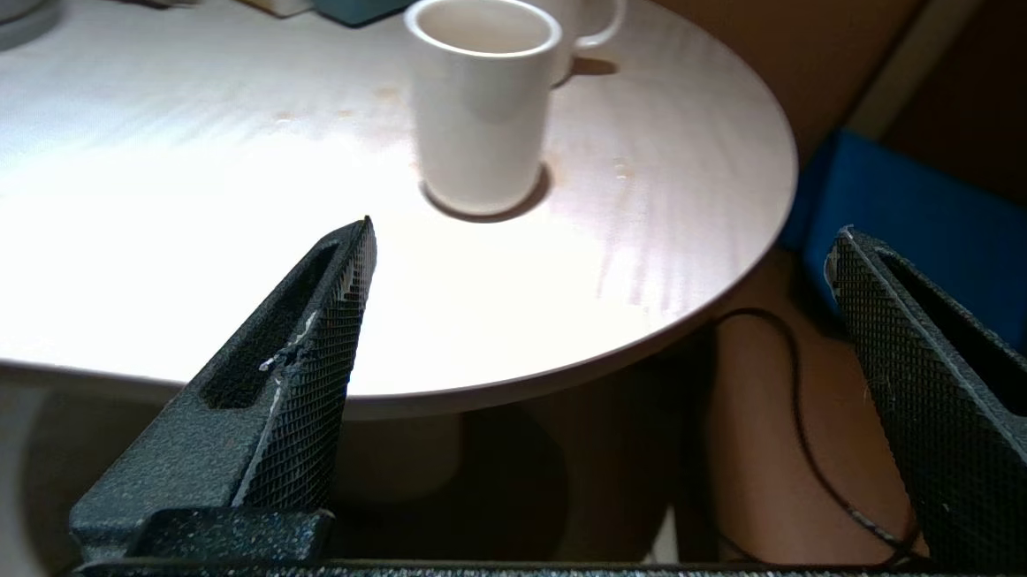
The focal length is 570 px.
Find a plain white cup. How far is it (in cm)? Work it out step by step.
Location: (463, 118)
Opposite edges: (411, 104), (547, 104)
Size in pixels = 547 − 411 = 136 px
True size ≈ 6.8 cm
Depth = focal length × true size / size in pixels = 570 × 6.8 / 136 = 28.5 cm
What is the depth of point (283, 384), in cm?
7.6
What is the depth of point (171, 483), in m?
0.062
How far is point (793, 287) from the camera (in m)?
0.760
